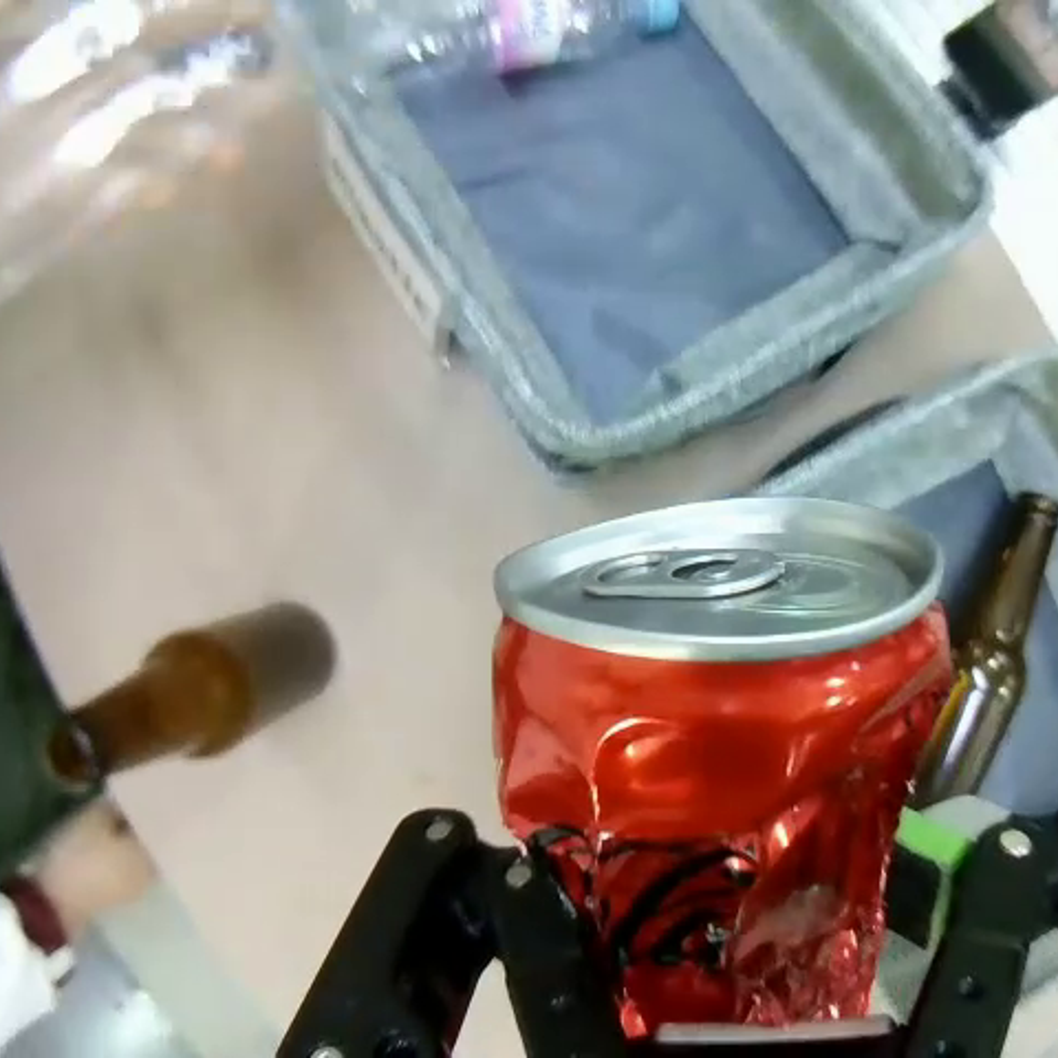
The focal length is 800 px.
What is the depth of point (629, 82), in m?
0.369
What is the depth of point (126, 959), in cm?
128.5
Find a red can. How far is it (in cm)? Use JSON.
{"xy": [724, 673], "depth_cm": 9.6}
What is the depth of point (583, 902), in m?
0.099
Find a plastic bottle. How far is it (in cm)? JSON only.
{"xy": [448, 38], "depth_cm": 31.8}
